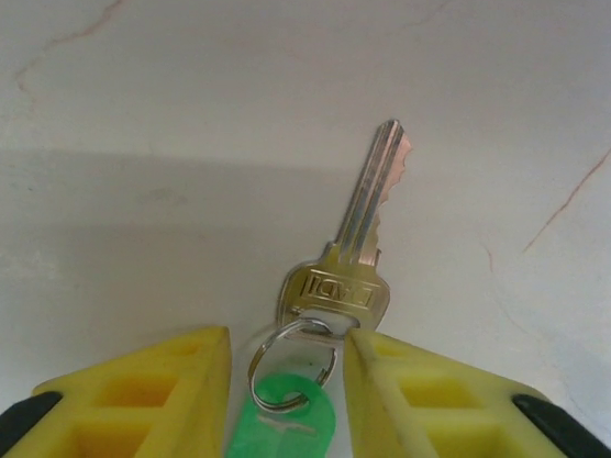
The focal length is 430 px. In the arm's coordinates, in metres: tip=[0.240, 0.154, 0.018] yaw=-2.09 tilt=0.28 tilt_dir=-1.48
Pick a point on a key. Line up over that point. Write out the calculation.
Key: at (368, 207)
Where the gripper would land: (284, 335)
Offset right in the image ≈ 0.018 m
Offset up in the image ≈ 0.030 m
Image right, in the arm's axes = (cos(yaw), sin(yaw)) = (cos(-2.09), sin(-2.09)) = (-0.496, -0.868)
Image up, in the arm's axes = (-sin(yaw), cos(yaw)) = (0.868, -0.496)
Move = offset right × image right + offset up × image up = 0.018 × (-0.496, -0.868) + 0.030 × (0.868, -0.496) = (0.017, -0.031) m
Goal = tip + move = (0.240, 0.154) + (0.017, -0.031) = (0.257, 0.123) m
Length of the move = √(0.017² + (-0.031)²) = 0.035 m
Lined up before the move (within 0.02 m)? 0.035 ≥ 0.02, so no
